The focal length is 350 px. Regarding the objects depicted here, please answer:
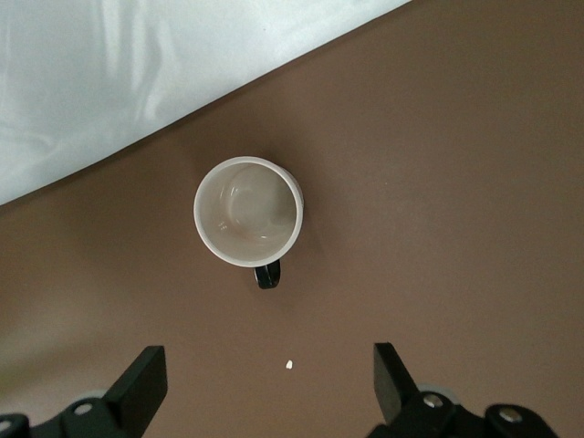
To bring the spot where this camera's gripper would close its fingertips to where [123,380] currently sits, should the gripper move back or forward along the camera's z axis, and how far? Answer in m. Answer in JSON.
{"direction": "back", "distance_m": 0.045}

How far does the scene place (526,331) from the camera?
376 millimetres

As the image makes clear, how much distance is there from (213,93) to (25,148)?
0.23 m

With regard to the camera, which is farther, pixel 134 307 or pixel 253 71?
pixel 134 307

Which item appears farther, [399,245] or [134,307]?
[134,307]

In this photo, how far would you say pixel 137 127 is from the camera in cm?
38.4

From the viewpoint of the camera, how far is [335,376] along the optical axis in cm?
40.3

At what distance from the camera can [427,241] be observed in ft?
1.22

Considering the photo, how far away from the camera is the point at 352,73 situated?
0.36 m

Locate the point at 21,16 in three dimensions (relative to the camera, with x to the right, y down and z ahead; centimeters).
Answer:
(-29.4, -22.0, 37.9)

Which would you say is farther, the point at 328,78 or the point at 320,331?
the point at 320,331

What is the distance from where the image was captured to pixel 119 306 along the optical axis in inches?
16.37

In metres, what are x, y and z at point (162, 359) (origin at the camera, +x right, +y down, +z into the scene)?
(-0.055, 0.058, 0.146)

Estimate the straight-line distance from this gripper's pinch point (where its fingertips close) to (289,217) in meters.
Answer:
0.23

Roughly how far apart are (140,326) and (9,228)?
0.19 m

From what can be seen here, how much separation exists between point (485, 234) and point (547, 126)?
121 mm

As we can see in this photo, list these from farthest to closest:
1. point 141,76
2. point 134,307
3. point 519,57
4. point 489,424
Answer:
1. point 134,307
2. point 141,76
3. point 519,57
4. point 489,424

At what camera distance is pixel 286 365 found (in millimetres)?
407

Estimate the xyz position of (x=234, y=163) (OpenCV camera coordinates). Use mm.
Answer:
(-52, -49, 308)

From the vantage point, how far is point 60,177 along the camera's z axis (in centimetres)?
39.8

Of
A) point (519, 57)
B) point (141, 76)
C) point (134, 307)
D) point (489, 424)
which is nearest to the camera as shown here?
point (489, 424)

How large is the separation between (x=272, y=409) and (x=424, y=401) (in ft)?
1.19

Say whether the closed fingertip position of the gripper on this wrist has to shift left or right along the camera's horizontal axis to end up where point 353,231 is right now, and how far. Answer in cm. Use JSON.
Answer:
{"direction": "right", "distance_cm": 7.4}

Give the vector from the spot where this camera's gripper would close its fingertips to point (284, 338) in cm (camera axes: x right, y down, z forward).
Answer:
(-0.1, 7.5, 23.9)

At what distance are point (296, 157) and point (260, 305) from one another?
0.17 metres

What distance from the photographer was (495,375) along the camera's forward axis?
1.265 ft

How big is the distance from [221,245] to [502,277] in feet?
0.96
